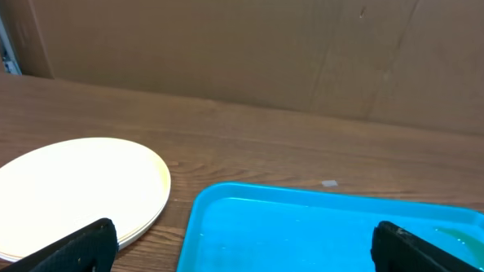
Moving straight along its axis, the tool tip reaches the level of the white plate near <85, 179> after 208 mm.
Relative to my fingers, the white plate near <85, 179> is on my left.
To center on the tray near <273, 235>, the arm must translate right.
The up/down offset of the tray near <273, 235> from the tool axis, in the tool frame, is 160 mm down.
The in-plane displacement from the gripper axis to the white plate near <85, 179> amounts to 205 mm left and 122 mm down.
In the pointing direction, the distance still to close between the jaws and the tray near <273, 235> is 152 mm.
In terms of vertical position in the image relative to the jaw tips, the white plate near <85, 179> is further up.
